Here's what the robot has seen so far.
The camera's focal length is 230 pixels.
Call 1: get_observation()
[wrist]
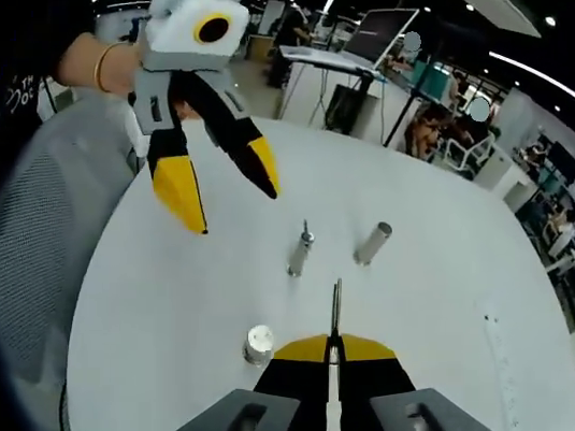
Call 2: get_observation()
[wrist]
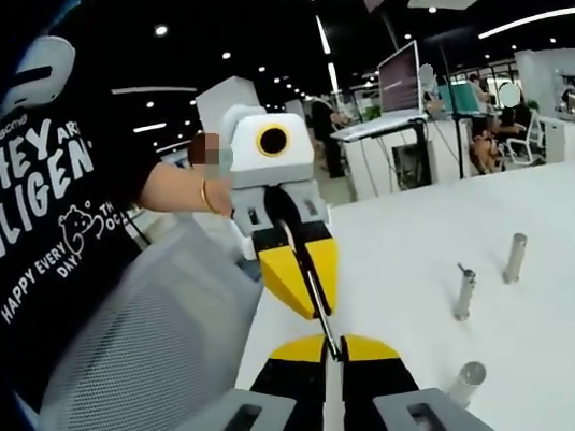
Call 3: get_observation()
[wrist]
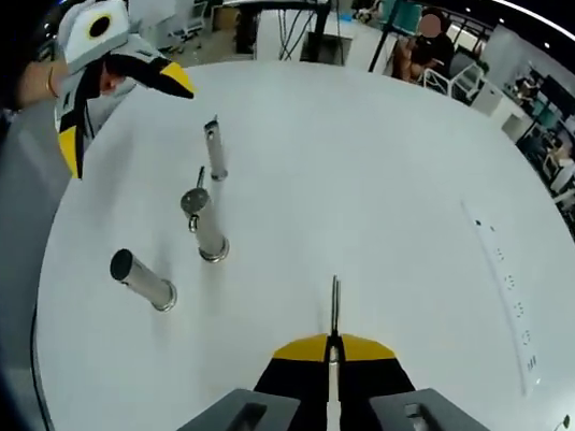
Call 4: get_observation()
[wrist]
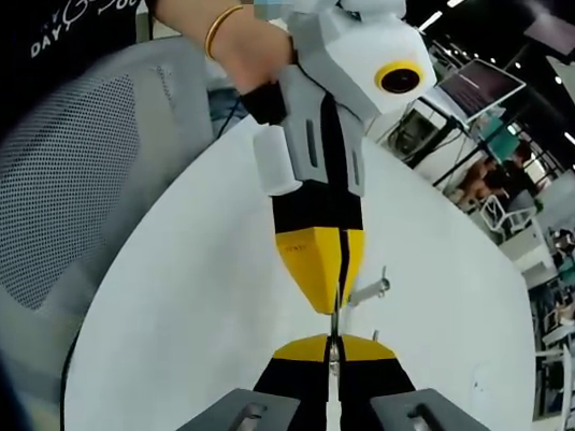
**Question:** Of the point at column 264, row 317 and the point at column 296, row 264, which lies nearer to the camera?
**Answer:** The point at column 296, row 264

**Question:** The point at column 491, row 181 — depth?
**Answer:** 150 centimeters

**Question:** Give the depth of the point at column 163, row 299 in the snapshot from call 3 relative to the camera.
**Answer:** 14 centimeters

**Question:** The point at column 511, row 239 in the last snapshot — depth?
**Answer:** 214 centimeters

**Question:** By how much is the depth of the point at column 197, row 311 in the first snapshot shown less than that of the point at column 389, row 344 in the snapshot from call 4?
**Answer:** 3 centimeters

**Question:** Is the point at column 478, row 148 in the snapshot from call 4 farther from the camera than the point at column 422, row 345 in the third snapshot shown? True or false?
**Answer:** True

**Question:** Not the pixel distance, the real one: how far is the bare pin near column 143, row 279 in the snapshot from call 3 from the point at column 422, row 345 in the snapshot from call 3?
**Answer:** 22 centimeters

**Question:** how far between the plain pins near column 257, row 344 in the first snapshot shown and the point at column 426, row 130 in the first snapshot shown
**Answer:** 222 centimeters

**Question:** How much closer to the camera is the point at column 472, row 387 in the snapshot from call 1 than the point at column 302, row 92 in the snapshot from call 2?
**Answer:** 468 centimeters

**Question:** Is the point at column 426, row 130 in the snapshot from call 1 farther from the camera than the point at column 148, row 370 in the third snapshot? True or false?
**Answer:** True

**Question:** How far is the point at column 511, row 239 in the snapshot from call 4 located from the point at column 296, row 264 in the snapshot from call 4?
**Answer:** 385 centimeters

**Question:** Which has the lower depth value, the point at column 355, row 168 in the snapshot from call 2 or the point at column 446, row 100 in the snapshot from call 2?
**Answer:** The point at column 446, row 100 in the snapshot from call 2

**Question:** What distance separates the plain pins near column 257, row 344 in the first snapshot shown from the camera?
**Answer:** 13 centimeters

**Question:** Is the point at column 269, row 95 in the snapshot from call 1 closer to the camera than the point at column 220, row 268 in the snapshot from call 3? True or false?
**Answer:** False

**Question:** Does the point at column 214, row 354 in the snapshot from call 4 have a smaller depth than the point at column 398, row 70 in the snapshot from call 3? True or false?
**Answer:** True

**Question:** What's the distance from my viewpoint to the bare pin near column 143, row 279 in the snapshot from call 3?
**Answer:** 12 centimeters

